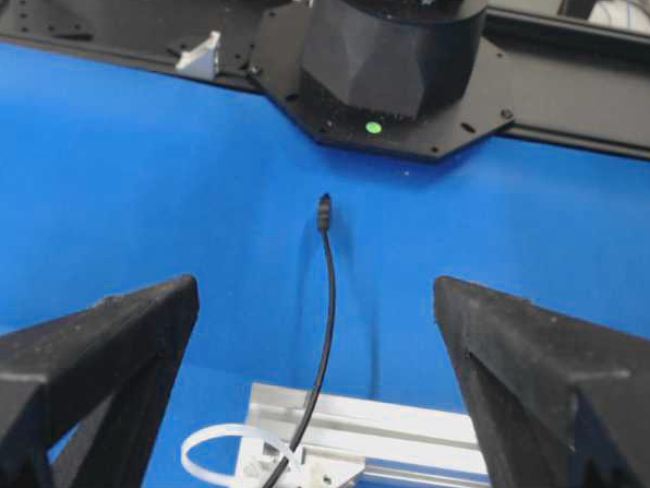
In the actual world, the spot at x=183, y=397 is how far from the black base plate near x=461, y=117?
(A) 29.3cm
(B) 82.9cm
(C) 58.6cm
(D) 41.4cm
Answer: (A)
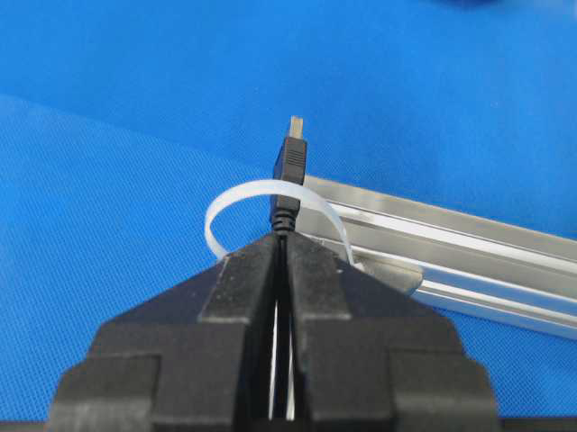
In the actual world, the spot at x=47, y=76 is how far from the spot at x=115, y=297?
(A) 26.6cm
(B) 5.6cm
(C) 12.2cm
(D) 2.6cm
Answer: (C)
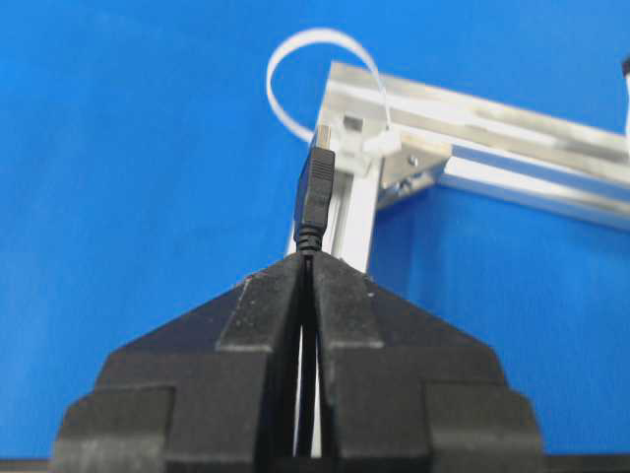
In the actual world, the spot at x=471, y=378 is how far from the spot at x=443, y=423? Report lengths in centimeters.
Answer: 1.0cm
